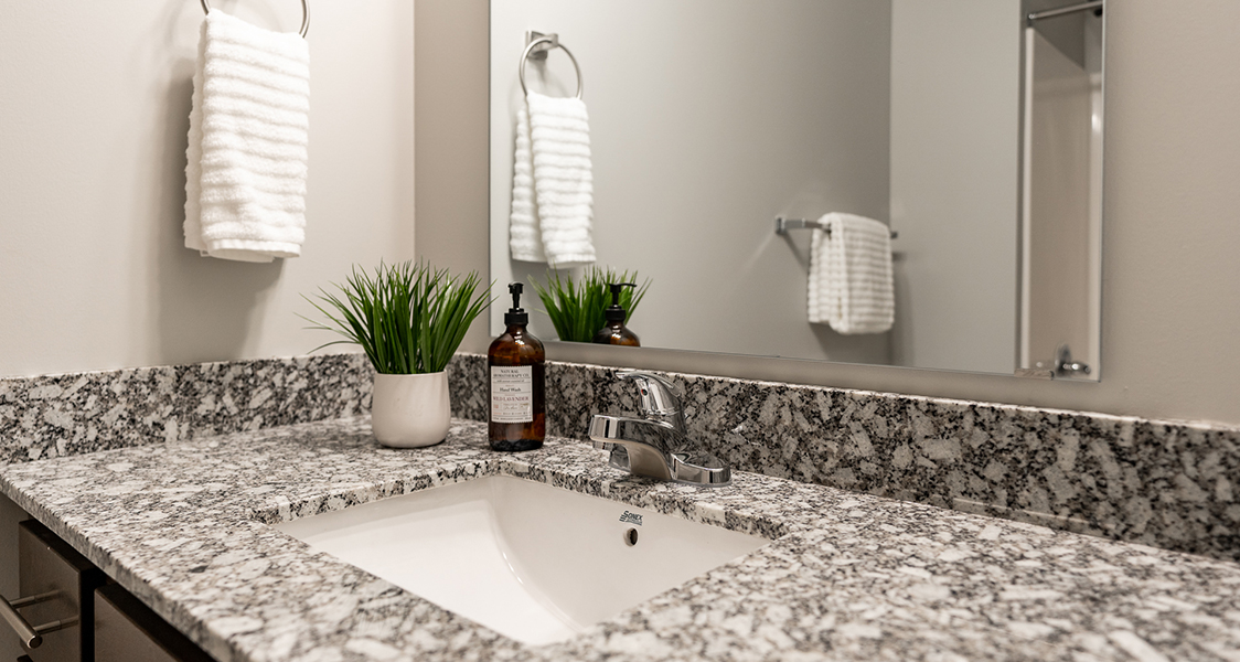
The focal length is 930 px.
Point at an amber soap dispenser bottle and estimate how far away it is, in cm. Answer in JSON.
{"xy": [517, 383], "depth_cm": 109.5}
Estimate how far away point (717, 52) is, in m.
1.086
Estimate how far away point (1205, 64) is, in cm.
77.9
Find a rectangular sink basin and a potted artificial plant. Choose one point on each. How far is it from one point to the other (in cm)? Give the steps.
Rectangular sink basin: at (521, 551), depth ≈ 104.6 cm
Potted artificial plant: at (406, 341), depth ≈ 114.0 cm
Offset in the image plane ≈ 27.8 cm
Depth offset = 114.0 − 104.6 = 9.4 cm
Total distance = √(offset in the image plane² + depth offset²) = √(27.8² + 9.4²) = 29.3 cm
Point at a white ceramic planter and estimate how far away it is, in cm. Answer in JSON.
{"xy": [410, 409], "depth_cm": 113.2}
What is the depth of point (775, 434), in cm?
99.6
